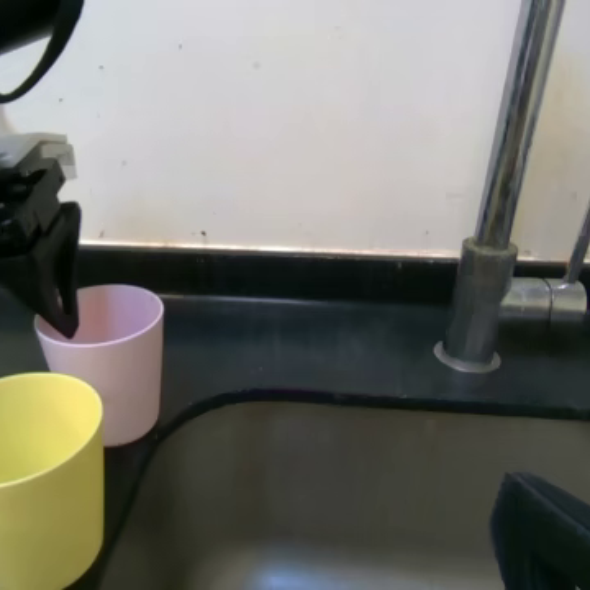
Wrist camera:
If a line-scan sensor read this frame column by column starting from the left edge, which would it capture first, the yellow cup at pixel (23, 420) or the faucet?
the yellow cup
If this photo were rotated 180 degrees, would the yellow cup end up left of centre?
no
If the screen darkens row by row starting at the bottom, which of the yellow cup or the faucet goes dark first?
the yellow cup
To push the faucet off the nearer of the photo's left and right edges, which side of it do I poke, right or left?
left
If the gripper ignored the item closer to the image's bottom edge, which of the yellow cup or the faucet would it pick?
the faucet
